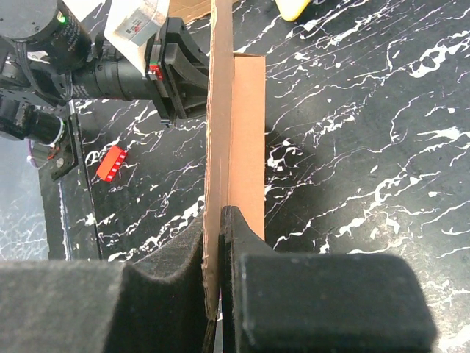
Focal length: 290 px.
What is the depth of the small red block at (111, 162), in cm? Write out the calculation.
Real span ≈ 6.0 cm
Endpoints: (102, 178), (120, 148)
Apparent span = √((120 - 102)² + (178 - 148)²) = 35 px
Distance = focal length · real span / apparent span = 290 · 6.0 / 35 = 49.7 cm
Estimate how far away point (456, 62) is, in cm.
30.4
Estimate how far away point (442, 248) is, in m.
0.271
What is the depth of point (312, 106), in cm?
36.5
